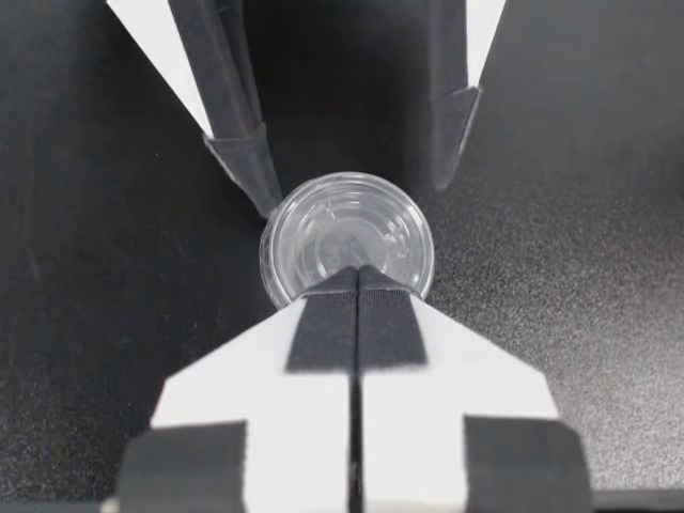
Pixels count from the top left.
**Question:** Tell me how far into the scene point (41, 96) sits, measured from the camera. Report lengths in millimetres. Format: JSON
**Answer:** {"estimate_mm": 196}

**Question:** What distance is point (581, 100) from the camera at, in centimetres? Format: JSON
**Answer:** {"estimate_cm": 22.7}

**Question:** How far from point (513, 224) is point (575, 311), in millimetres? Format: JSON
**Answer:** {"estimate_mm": 33}

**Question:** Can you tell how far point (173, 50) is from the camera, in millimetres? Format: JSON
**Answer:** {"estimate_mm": 139}

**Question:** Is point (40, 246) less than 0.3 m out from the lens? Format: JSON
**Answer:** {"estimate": true}

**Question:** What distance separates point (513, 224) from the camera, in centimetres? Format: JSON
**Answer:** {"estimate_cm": 21.3}

